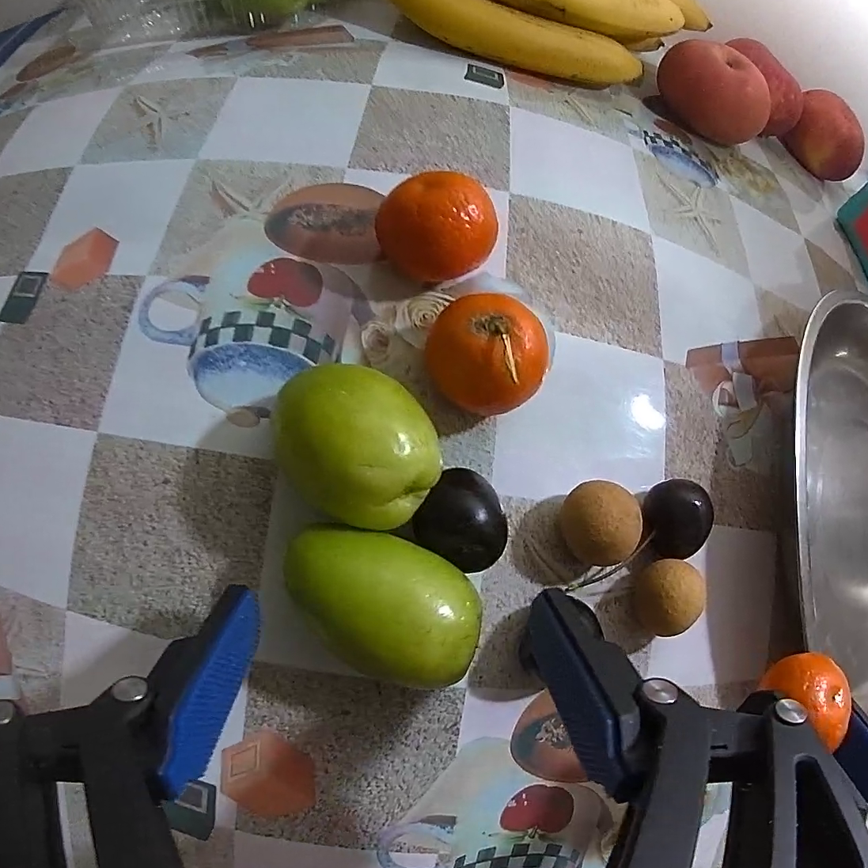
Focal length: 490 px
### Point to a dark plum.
460,519

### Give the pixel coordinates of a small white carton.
Not in the image.

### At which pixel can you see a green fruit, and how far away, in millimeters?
381,603, 110 mm

